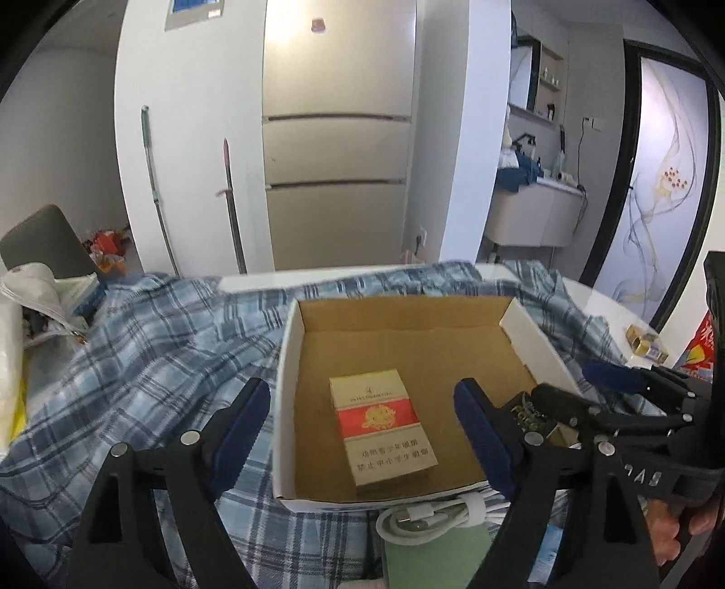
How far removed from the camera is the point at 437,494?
12.9 cm

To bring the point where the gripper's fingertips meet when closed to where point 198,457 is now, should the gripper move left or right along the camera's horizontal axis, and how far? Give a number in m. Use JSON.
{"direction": "left", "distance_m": 0.047}

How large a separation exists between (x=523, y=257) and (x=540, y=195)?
89.2 centimetres

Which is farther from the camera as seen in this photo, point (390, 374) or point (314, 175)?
point (314, 175)

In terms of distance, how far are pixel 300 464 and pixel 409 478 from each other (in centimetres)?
7.7

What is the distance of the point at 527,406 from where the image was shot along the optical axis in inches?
7.58

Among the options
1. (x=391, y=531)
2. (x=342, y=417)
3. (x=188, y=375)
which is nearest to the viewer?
(x=391, y=531)

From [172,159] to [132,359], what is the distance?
142.9 cm

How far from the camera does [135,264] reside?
5.600ft

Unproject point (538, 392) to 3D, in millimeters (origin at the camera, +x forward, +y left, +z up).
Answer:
(138, -106, -52)

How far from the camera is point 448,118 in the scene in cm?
101.7

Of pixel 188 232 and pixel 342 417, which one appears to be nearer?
pixel 342 417

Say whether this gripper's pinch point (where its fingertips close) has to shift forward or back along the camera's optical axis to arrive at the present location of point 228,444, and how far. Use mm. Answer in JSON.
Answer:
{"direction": "back", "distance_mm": 61}

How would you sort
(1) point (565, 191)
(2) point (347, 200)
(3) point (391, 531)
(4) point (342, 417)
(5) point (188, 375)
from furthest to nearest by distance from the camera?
(1) point (565, 191)
(2) point (347, 200)
(5) point (188, 375)
(4) point (342, 417)
(3) point (391, 531)

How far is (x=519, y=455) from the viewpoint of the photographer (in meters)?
0.06

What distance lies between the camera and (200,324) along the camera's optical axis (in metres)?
0.28

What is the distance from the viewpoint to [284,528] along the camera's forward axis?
0.436 ft

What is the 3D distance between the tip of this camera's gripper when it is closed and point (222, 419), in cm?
7.0

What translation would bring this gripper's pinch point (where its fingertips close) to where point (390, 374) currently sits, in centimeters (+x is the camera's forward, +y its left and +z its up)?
(8.8, -2.3, -2.0)

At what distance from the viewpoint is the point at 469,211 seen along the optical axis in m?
1.21

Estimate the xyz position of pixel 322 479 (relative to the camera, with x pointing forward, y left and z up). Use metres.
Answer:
(0.164, 0.028, -0.120)

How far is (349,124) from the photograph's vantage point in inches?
31.89

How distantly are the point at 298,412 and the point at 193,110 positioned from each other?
60.25 inches

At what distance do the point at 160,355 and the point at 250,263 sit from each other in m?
1.45

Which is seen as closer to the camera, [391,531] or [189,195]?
[391,531]

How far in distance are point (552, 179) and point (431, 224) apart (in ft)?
2.76

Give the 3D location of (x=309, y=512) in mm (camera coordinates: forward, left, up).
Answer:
(139, 34, -131)
